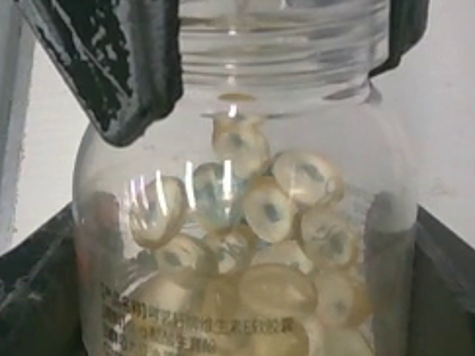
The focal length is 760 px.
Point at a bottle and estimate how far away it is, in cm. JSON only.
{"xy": [245, 235], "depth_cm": 9.5}
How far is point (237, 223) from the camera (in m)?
0.095
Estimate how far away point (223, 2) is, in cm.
9.1
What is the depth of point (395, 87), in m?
0.363
